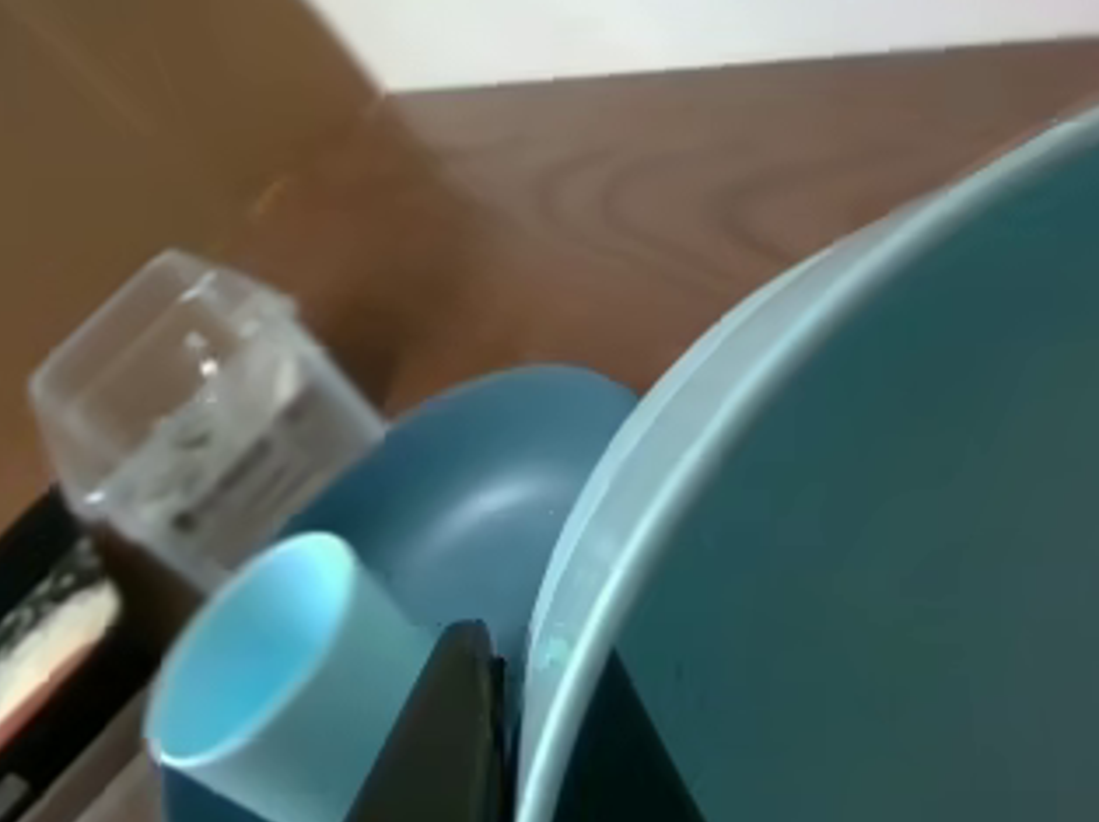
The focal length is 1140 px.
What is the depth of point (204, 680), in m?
0.338
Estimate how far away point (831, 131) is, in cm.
52.7
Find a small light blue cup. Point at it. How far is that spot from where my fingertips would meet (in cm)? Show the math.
Where the fingertips would meet: at (484, 715), depth ≈ 9.5 cm
Small light blue cup: at (299, 746), depth ≈ 29.1 cm
Ahead = object depth - fingertip depth = 29.1 - 9.5 = 19.6 cm
Right of the fingertips ≈ -4.8 cm
Down from the fingertips ≈ 8.1 cm
Straight-line distance = sqrt(ahead^2 + right^2 + down^2) = sqrt(19.6^2 + (-4.8)^2 + 8.1^2) = 21.7 cm
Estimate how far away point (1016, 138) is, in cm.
42.6
